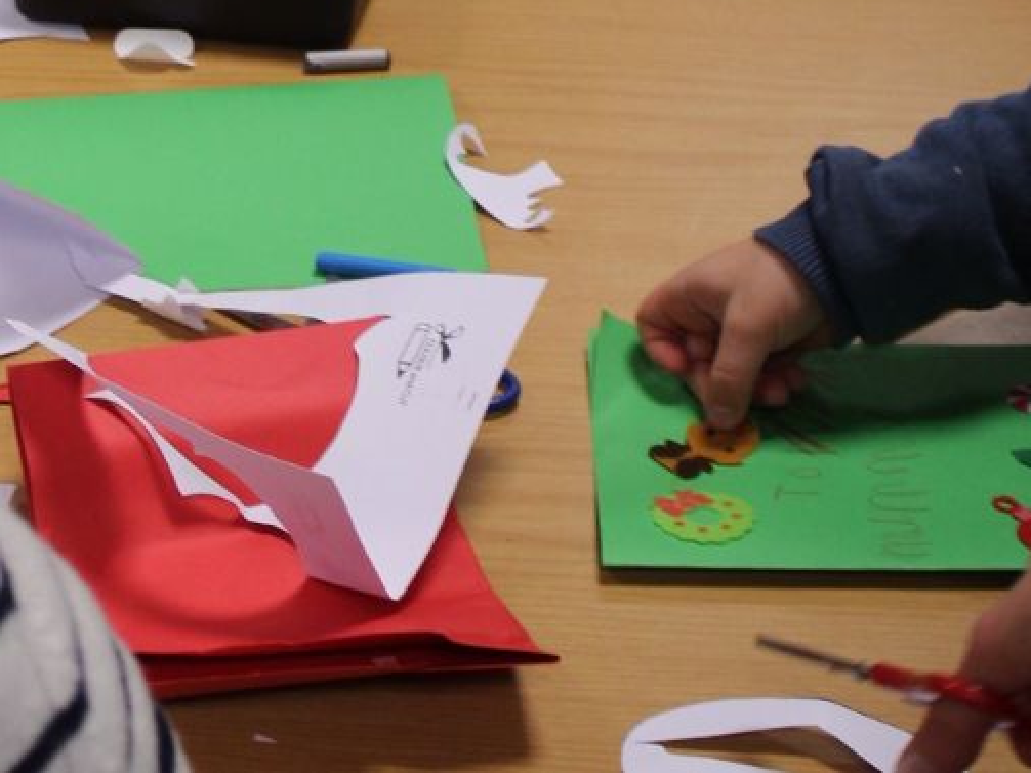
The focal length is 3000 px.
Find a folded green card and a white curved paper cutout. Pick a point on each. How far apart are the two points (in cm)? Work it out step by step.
Folded green card: pixel (865, 458), depth ≈ 106.9 cm
White curved paper cutout: pixel (386, 413), depth ≈ 104.6 cm
Gap in the image plane ≈ 17.1 cm
Depth gap = 106.9 − 104.6 = 2.3 cm
Straight-line distance = √(gap in the image plane² + depth gap²) = √(17.1² + 2.3²) = 17.3 cm
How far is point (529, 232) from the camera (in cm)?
114.5
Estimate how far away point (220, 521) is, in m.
1.013
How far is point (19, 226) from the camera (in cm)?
110.3
